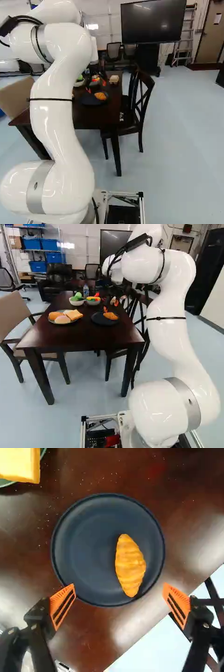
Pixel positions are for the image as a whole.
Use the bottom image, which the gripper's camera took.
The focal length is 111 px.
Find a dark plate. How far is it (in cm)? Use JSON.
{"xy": [82, 541], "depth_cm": 25.4}
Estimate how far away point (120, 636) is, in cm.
31.8
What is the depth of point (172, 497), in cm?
25.2
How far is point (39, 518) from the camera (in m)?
0.242
